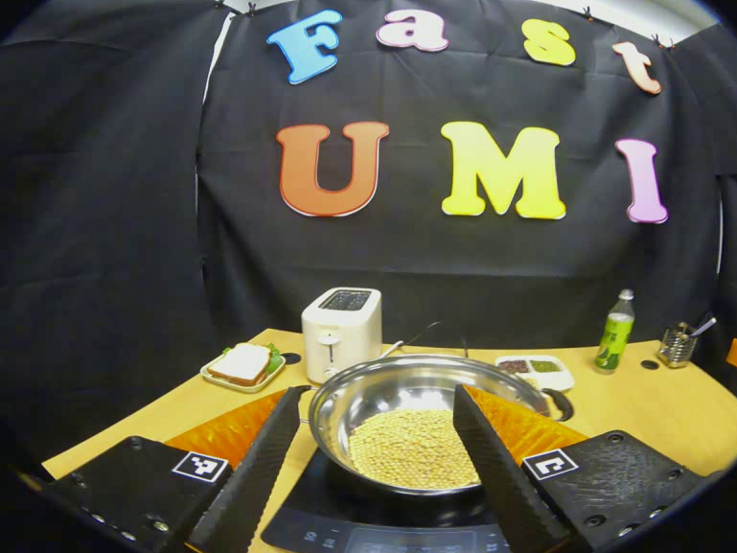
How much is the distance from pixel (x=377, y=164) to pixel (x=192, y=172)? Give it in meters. ~0.575 meters
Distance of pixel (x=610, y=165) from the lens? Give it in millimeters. ~587 millimeters
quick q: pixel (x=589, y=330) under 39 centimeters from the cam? no
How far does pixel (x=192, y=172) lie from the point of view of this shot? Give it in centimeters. ~78.6 centimeters
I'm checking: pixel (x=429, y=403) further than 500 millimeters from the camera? no
